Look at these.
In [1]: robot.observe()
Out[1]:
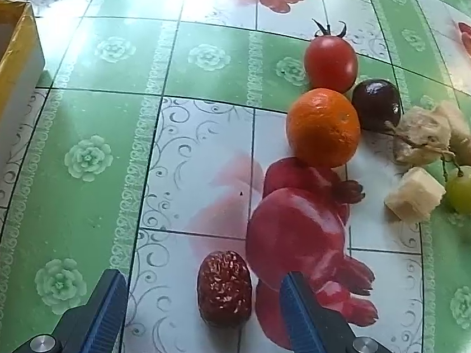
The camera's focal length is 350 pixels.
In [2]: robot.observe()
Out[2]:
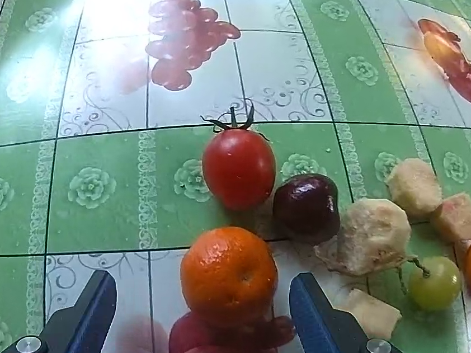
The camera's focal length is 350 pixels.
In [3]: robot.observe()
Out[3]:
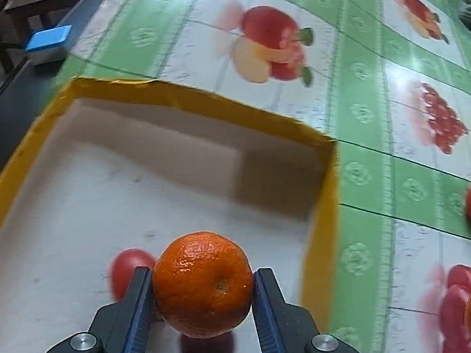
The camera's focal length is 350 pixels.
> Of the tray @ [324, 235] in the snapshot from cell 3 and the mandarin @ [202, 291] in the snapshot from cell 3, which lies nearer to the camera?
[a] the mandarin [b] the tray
[a] the mandarin
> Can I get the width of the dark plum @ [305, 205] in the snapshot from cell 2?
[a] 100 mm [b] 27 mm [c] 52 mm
[b] 27 mm
